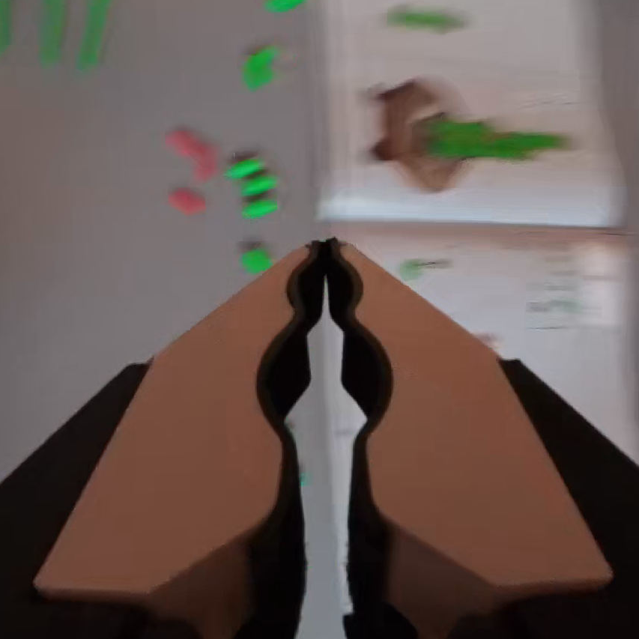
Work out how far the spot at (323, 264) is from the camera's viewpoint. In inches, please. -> approx. 5.1 in
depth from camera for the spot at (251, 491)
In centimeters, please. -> approx. 7.6 cm
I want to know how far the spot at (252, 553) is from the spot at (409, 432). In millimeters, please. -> approx. 27 mm
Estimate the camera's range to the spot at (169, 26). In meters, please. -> approx. 0.320 m
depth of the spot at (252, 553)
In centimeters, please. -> approx. 7.0 cm
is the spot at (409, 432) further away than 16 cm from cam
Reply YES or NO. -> NO
